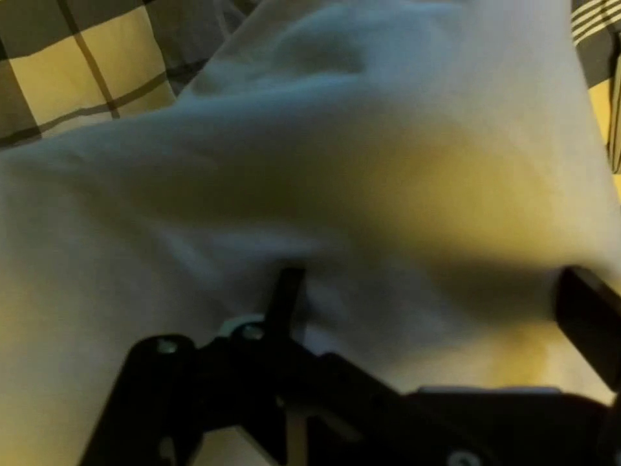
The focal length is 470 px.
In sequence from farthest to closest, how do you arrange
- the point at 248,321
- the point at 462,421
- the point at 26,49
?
the point at 26,49 > the point at 248,321 > the point at 462,421

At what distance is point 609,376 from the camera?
0.125 meters

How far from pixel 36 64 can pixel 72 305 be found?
0.467 m

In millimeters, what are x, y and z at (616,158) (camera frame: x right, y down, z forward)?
(389, -95, 581)

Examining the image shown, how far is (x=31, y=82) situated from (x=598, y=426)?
59.2 cm

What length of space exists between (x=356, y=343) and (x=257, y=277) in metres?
0.038

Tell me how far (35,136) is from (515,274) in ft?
1.744

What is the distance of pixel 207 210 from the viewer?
0.505 feet

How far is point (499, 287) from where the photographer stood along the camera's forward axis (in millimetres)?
153

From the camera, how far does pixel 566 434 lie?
0.082 metres

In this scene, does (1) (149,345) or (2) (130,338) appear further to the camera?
(2) (130,338)

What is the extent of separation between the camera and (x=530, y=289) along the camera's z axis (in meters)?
0.153

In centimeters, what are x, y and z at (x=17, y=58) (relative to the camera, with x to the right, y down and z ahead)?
(-30.4, -18.2, 51.8)

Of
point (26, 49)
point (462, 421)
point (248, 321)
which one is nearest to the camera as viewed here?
point (462, 421)

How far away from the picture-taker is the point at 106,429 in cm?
8.6

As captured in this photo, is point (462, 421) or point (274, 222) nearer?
point (462, 421)

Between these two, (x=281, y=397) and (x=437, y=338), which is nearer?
(x=281, y=397)

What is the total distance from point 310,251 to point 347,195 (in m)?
0.022

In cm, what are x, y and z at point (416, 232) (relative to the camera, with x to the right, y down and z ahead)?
(3.5, 0.0, 15.2)

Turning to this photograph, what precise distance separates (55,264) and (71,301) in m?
0.013

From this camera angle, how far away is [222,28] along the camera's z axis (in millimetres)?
513

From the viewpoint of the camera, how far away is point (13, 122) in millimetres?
524

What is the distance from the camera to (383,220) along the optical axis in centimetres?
15.2
